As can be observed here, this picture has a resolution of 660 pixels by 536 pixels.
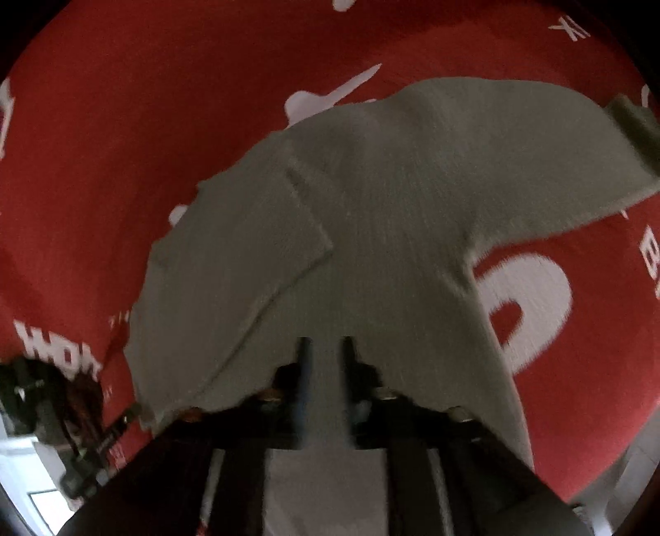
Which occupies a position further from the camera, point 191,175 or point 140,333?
point 140,333

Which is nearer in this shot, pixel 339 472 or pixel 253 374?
pixel 339 472

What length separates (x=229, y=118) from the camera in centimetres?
21.4

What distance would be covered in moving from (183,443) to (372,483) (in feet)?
0.499

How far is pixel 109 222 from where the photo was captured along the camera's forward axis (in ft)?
0.732

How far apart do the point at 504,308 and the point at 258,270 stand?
7.43 inches

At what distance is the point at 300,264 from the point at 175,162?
0.189 metres

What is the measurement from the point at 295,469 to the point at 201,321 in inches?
6.80

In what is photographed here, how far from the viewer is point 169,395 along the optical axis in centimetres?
26.2

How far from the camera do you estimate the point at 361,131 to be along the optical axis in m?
0.189

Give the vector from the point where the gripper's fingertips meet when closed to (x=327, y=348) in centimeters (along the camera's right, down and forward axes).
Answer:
(0.1, 1.0, 4.4)

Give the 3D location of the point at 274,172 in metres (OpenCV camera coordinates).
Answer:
(-0.047, -0.103, 0.223)

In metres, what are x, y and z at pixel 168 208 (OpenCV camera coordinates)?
(-0.198, -0.091, 0.271)

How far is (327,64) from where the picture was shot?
0.201 m

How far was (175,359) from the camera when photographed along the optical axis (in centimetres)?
26.1

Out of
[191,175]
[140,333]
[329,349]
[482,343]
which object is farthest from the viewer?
[140,333]

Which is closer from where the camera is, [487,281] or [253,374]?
[487,281]

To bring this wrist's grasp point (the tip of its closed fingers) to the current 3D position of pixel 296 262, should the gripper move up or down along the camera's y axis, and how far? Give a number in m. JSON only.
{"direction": "up", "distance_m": 0.050}

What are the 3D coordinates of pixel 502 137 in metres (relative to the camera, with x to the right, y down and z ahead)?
(0.138, -0.110, 0.137)

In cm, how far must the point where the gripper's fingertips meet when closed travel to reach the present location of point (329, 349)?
4.4

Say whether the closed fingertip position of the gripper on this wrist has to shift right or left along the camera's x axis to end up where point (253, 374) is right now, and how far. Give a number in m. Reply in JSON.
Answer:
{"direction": "left", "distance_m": 0.061}

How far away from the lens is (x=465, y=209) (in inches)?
5.71

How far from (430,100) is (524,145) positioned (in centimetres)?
8.7

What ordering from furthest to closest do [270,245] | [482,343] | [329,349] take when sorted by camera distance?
[270,245], [329,349], [482,343]

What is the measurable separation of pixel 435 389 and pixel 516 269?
3.62 inches

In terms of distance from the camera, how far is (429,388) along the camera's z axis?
140 mm

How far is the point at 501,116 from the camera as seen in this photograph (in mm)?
138
